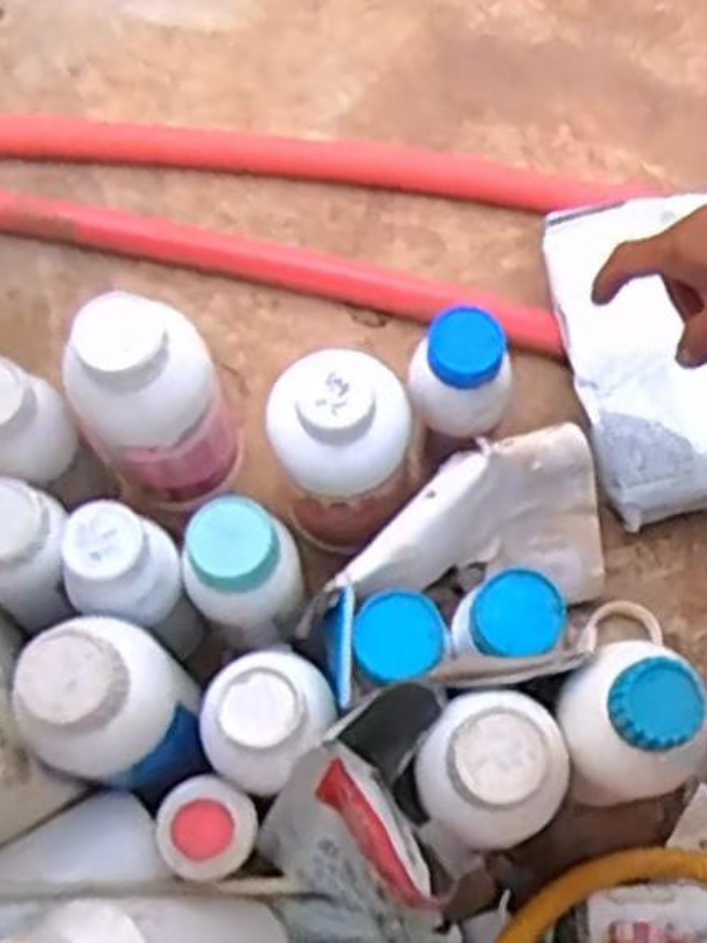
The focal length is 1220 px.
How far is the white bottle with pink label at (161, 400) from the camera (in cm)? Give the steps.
Edge pixels: (97, 296), (200, 502)
Actual span ≈ 15.2 cm
Apparent span = √((200 - 97)² + (502 - 296)²) = 230 px
Depth = focal length × actual span / apparent span = 1220 × 15.2 / 230 = 80.6 cm
